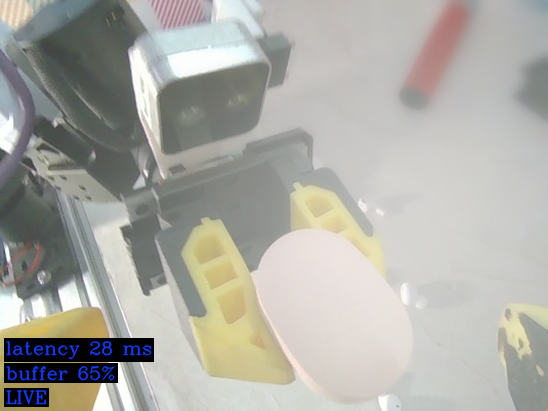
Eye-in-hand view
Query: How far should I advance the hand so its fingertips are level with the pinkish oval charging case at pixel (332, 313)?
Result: about 0.028 m
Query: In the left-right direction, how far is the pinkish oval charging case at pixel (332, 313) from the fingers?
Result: 0.010 m right
